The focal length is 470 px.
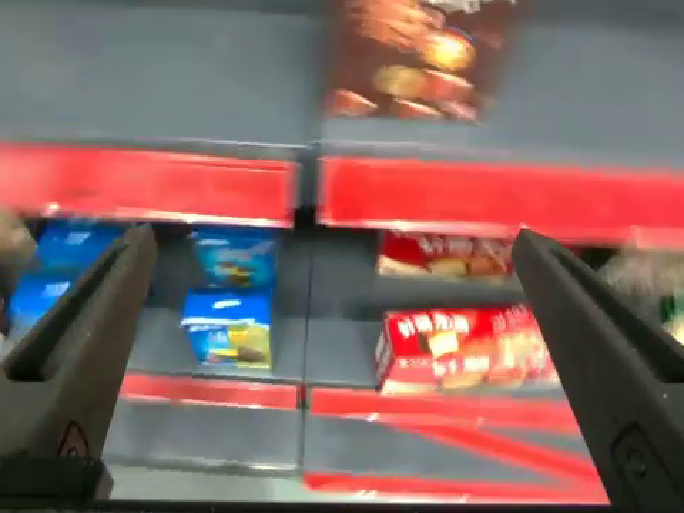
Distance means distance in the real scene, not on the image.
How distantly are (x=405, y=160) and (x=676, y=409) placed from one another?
0.225 meters

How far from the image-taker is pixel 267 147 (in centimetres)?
27.0

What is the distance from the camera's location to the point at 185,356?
0.584 m

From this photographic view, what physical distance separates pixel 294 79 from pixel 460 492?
87.2cm

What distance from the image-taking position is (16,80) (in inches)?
10.90

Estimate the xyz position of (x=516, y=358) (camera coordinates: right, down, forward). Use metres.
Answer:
(0.207, 0.121, 0.568)

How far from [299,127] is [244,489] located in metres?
0.884

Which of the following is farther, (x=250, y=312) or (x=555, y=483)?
(x=555, y=483)

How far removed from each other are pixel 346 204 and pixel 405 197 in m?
0.037

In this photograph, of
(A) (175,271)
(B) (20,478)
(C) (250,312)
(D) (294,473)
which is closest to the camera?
(B) (20,478)

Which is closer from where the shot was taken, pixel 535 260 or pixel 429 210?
pixel 535 260

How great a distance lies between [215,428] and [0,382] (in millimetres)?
900

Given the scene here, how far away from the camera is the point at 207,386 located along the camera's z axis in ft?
1.941

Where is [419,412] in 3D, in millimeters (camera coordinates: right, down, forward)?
(102, 207, 626)

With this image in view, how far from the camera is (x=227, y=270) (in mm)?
601

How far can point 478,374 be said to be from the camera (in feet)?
1.908

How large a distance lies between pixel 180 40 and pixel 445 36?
0.585 feet

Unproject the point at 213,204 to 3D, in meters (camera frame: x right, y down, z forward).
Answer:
(-0.081, -0.033, 0.286)

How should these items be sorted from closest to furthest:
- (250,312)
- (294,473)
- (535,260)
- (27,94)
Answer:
(535,260) < (27,94) < (250,312) < (294,473)

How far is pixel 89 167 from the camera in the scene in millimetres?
269

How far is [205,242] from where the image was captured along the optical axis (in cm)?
56.4

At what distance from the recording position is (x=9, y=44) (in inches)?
11.53

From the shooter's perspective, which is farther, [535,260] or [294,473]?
[294,473]
